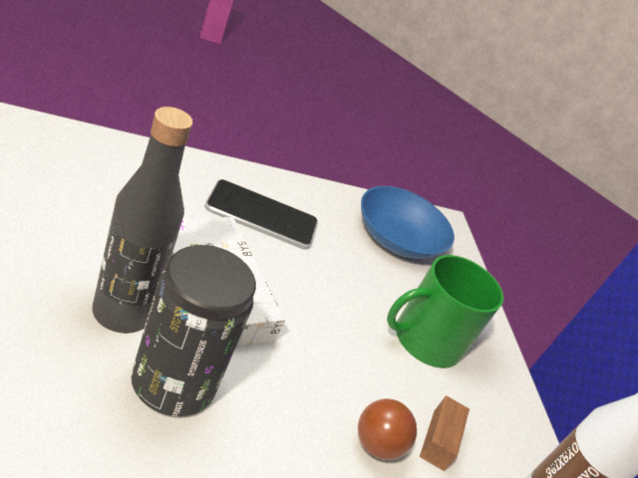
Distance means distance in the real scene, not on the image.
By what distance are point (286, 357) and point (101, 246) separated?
0.764ft

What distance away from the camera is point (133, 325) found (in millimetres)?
659

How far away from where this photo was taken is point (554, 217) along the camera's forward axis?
2660mm

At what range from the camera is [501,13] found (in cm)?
299.4

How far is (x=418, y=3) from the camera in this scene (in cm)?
322.1

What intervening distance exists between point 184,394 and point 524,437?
385 mm

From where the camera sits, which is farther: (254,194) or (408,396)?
(254,194)

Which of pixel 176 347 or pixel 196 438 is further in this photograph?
pixel 196 438

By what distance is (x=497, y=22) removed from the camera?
3.017 metres

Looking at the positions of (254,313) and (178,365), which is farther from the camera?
(254,313)

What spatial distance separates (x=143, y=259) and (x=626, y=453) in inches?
17.39

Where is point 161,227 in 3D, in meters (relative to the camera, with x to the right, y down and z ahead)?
(-0.134, -0.010, 0.585)

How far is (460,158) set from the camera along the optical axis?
275.0cm

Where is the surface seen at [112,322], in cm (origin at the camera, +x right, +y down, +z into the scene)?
(-19.7, 7.9, 65.3)

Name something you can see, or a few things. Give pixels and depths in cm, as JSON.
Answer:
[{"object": "mug", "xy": [442, 317], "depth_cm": 74.1}, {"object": "bottle", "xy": [144, 228], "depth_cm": 58.0}]

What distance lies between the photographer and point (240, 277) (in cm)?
56.3

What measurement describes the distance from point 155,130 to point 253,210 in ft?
1.086

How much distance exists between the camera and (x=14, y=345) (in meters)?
0.611
